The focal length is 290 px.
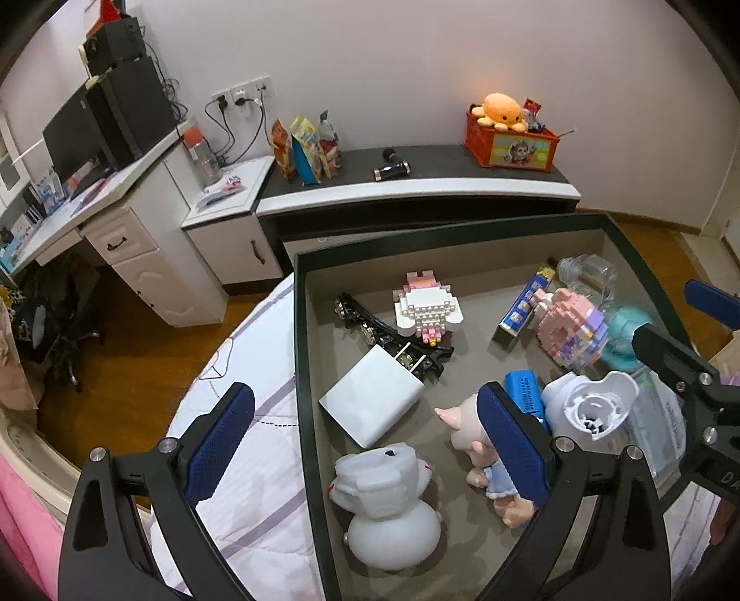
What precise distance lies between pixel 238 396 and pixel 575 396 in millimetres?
166

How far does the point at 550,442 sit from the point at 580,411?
0.079m

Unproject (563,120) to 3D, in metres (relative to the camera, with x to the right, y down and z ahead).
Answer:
(0.890, -0.816, 0.827)

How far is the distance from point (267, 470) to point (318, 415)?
0.059 meters

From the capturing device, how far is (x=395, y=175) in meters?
0.856

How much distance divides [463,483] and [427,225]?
858mm

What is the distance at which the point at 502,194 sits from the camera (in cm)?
79.2

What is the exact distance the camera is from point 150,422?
868mm

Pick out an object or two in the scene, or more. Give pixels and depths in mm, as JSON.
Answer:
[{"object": "white figurine", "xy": [389, 513], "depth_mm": 100}]

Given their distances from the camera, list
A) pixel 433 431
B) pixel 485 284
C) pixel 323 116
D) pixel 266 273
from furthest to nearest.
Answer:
pixel 266 273 → pixel 323 116 → pixel 485 284 → pixel 433 431

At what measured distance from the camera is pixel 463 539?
115 mm

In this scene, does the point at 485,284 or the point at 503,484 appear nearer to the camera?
the point at 503,484

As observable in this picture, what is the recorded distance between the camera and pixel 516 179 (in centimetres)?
82.6

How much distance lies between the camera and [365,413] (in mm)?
146

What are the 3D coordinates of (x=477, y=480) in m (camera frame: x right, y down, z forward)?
(0.062, 0.094, 0.123)

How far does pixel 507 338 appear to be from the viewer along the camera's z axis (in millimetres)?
173

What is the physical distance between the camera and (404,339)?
0.178 meters

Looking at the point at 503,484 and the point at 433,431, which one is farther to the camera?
the point at 433,431
